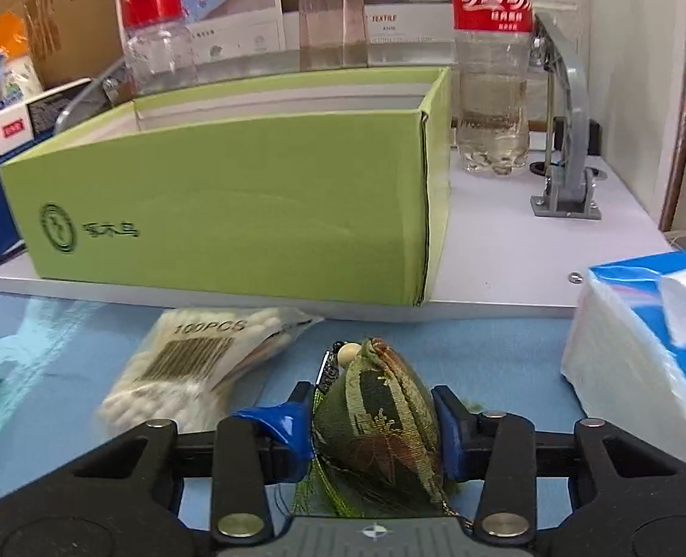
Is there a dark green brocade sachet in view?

Yep.

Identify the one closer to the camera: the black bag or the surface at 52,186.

I can't see the black bag here.

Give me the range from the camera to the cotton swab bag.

Roughly 16.2 cm.

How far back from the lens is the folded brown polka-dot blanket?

No folded brown polka-dot blanket in view, so I can't say.

